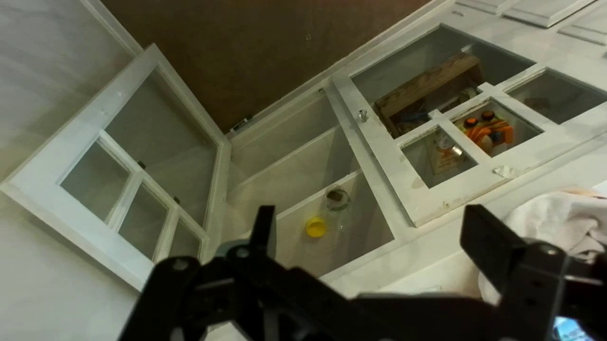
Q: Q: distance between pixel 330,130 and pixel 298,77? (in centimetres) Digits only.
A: 41
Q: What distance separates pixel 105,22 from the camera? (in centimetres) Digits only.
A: 121
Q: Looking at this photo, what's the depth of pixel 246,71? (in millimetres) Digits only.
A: 1420
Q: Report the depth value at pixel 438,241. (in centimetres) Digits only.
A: 60
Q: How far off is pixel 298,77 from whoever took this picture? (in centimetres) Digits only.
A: 146
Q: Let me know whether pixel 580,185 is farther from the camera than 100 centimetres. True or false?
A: false
